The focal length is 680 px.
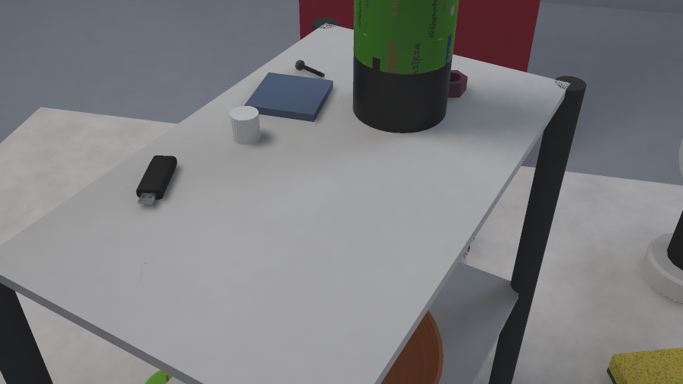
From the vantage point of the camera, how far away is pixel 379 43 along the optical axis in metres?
0.383

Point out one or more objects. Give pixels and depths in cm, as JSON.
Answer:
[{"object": "cap", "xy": [245, 125], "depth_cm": 39.5}, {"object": "plug", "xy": [156, 179], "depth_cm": 36.4}, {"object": "tile", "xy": [290, 96], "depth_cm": 43.9}, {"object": "bolt", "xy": [302, 66], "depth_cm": 47.4}]

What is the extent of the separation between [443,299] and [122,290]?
325mm

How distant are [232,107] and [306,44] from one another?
103 mm

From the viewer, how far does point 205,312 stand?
0.298 meters

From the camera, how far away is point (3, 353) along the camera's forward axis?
348 millimetres

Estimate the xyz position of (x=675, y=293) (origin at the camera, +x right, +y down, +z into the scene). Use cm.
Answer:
(41.1, 12.5, 83.6)

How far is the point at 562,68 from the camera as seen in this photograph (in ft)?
8.837

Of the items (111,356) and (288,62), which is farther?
(111,356)

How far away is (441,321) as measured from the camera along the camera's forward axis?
1.812ft

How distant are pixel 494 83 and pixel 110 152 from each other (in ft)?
2.618

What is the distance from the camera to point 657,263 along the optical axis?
85.0cm

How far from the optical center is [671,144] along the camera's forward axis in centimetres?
226.3

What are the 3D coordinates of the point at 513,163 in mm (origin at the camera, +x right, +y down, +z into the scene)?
(98, -16, 389)

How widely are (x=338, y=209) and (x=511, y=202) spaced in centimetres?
69.4

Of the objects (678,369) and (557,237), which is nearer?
(678,369)

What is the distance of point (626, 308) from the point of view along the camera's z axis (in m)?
0.836

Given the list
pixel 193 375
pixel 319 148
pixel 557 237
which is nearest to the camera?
pixel 193 375
